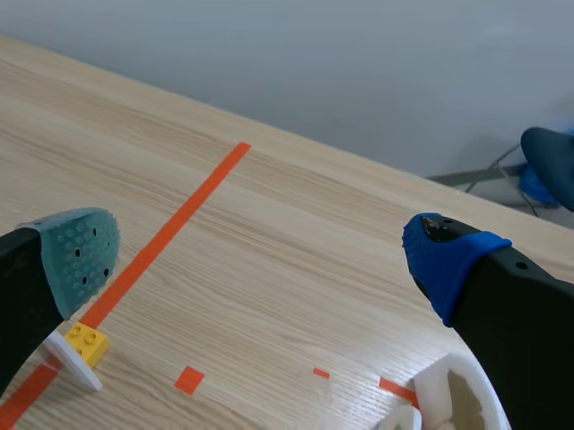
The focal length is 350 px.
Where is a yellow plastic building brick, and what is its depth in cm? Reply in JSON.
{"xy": [91, 344], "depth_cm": 30.3}
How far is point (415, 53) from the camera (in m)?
1.02
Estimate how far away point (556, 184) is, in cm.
108.1
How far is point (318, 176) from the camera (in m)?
0.50
